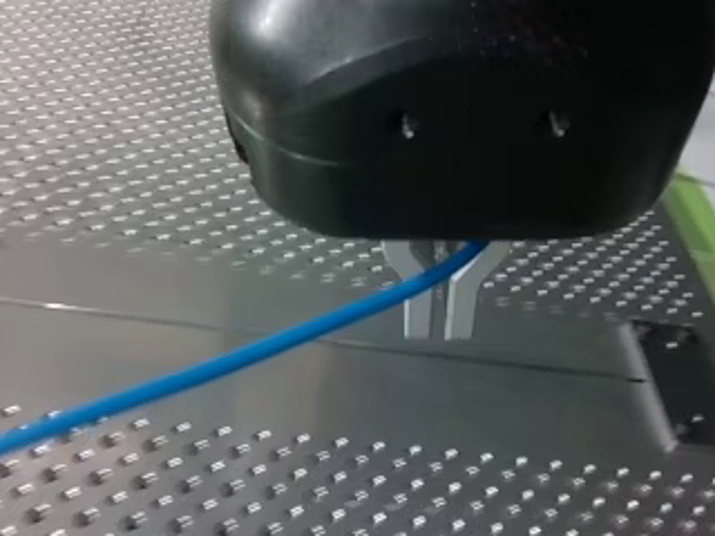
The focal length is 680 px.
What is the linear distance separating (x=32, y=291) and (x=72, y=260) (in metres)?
0.03

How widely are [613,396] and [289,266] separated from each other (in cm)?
22.0

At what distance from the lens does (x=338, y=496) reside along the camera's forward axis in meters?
0.33

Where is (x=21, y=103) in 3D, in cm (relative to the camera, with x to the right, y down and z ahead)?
(-24.7, -12.1, 51.9)

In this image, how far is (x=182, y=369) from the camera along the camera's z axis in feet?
1.21

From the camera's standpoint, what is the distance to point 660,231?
1.828 feet

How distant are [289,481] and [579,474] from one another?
0.16 m

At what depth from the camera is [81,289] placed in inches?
15.63

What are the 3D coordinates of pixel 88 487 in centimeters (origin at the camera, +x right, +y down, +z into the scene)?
(-12.1, 10.0, 31.1)

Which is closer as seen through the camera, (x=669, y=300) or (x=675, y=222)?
(x=669, y=300)

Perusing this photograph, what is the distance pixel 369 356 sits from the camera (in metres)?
0.40

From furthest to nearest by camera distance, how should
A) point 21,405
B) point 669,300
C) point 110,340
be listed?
point 669,300, point 110,340, point 21,405

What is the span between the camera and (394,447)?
0.36 meters

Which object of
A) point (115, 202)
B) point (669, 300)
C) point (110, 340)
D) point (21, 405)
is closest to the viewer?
point (21, 405)

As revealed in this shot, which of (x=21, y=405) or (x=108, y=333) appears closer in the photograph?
(x=21, y=405)

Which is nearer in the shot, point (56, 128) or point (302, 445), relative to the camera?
point (302, 445)

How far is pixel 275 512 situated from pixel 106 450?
0.09m

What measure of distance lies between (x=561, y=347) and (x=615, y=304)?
7.0 centimetres

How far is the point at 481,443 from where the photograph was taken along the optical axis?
36.7 centimetres

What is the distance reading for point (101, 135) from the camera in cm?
51.0

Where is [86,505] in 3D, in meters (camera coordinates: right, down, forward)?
(-0.120, 0.105, 0.305)

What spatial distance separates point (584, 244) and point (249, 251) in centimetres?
26.0

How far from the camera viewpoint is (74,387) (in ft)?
1.14
